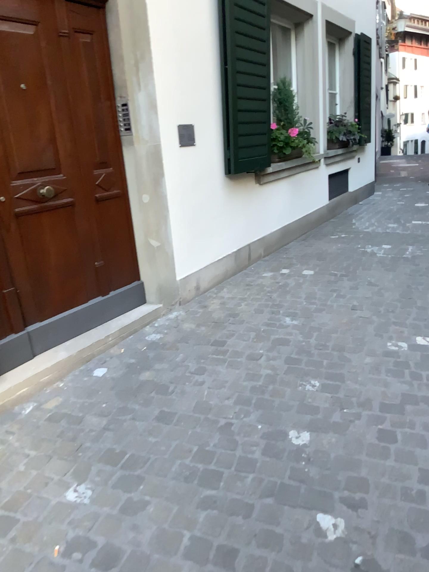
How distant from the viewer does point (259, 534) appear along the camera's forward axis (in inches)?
60.9

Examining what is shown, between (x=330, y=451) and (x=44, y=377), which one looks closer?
(x=330, y=451)

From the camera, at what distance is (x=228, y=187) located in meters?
4.02

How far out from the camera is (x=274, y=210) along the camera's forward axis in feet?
15.9

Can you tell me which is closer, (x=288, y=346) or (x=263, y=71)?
(x=288, y=346)

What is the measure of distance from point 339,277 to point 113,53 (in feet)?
7.88

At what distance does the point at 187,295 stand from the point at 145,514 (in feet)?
6.85

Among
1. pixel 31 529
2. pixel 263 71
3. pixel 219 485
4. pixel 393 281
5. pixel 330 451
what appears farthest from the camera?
pixel 263 71

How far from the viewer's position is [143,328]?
10.3 ft

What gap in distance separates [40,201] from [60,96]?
61 centimetres

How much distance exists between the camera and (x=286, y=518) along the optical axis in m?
1.60

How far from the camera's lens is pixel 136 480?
1.79m

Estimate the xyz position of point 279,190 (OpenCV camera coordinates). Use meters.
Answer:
(0.68, -0.93, 4.89)

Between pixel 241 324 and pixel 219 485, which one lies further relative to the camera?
pixel 241 324

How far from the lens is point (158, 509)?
1.66 m

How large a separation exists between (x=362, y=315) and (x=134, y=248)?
63.3 inches

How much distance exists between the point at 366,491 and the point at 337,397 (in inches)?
23.9

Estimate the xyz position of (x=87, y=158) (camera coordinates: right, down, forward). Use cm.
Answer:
(-77, -74, 288)

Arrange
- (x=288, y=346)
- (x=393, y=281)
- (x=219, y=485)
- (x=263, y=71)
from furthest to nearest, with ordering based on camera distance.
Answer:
(x=263, y=71) > (x=393, y=281) > (x=288, y=346) > (x=219, y=485)

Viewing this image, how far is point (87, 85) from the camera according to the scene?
9.25ft

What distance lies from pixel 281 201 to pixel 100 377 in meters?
3.05

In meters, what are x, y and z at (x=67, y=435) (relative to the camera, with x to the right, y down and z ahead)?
(-0.65, 0.69, 2.09)

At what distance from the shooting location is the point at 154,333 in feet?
10.1
